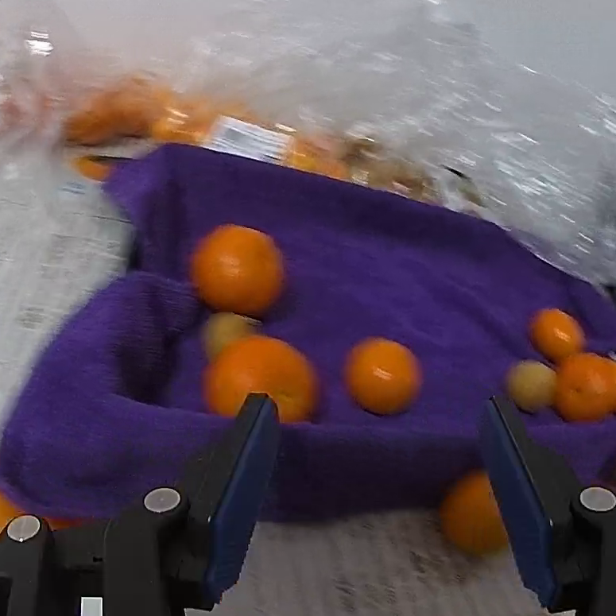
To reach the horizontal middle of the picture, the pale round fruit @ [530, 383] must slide left.
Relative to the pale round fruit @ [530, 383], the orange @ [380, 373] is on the left in the image.
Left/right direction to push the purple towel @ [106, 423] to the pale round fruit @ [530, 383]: right.
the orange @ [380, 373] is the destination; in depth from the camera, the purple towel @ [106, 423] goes farther
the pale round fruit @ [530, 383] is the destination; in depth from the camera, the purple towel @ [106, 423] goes farther
